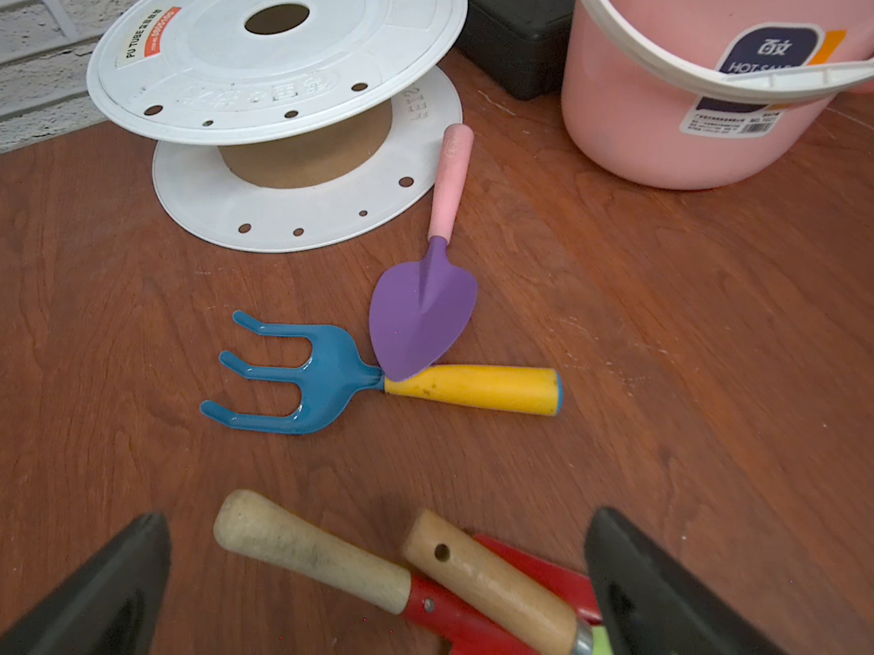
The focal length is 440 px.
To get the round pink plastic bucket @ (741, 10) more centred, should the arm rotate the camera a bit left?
no
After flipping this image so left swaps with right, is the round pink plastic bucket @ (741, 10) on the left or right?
left
